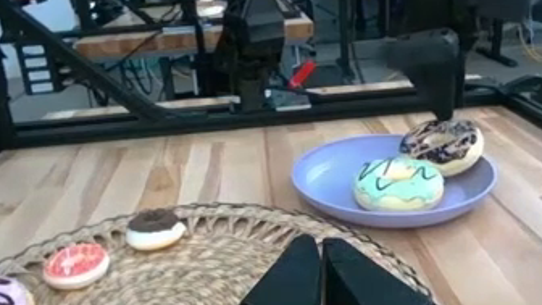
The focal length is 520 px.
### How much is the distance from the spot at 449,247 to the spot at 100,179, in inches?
15.8 in

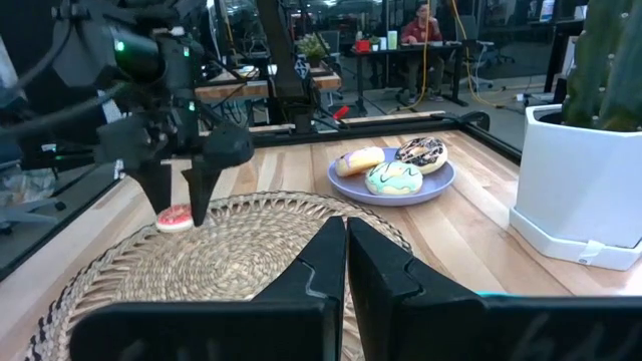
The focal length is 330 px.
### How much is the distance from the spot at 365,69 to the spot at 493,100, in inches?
64.8 in

